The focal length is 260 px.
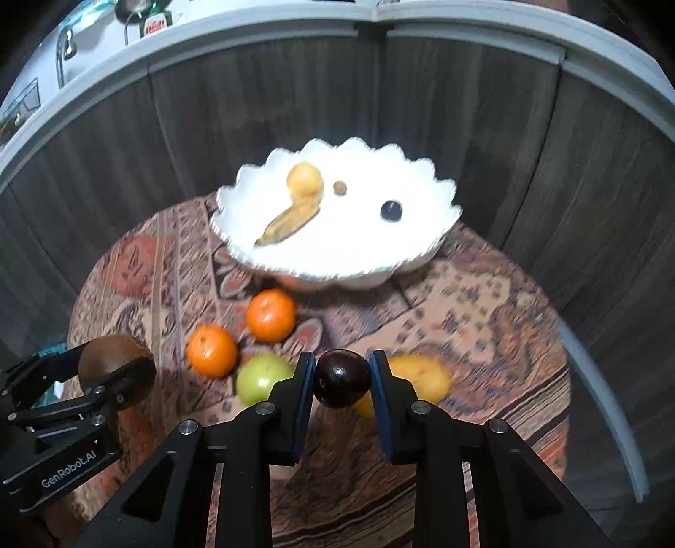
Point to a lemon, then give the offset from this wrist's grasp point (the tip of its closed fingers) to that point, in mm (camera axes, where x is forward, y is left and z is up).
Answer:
(422,381), offset (45, -58, -30)

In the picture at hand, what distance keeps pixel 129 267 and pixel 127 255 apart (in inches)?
1.56

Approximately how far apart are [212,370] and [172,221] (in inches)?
12.11

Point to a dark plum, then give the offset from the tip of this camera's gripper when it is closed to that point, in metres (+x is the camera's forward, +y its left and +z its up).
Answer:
(342, 379), offset (-0.030, 0.001, 0.001)

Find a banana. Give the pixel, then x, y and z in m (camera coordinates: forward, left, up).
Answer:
(289,225), at (0.300, 0.062, 0.077)

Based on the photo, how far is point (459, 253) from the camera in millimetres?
296

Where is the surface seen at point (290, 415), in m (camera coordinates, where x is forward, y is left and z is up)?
(0.073, 0.016, -0.039)

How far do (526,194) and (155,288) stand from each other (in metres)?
0.51

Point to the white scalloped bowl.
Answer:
(422,249)

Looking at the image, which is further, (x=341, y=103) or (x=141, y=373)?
(x=341, y=103)

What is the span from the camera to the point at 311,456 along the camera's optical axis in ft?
0.55

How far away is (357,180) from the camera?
0.37 metres

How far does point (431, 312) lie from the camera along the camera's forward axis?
0.25 m

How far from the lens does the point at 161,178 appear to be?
1.260ft

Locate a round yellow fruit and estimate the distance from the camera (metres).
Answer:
[305, 179], 0.324 metres

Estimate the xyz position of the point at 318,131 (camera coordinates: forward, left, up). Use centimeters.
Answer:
(47.6, 4.9, 33.6)

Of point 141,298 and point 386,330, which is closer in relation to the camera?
point 386,330

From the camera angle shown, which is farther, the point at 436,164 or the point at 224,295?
the point at 436,164

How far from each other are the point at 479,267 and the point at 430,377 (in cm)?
17.2

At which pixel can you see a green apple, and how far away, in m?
(263,377), 0.169 m

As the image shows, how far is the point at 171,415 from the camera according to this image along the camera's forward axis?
0.590 ft

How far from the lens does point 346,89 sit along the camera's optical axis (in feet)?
1.39

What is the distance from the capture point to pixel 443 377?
18.0 cm
